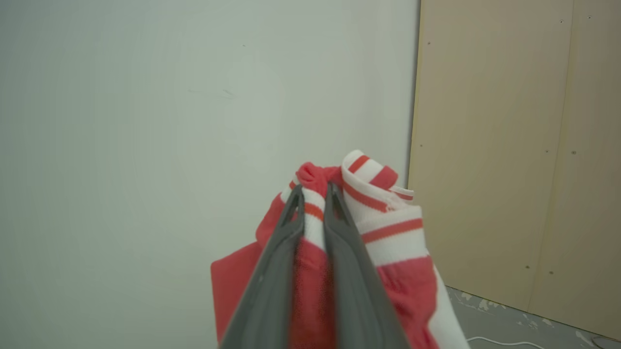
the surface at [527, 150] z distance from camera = 69 centimetres.
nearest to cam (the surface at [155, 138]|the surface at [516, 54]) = The surface at [155, 138].
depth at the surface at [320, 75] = 58 centimetres.
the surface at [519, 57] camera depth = 64 centimetres.
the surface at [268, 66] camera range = 49 centimetres.
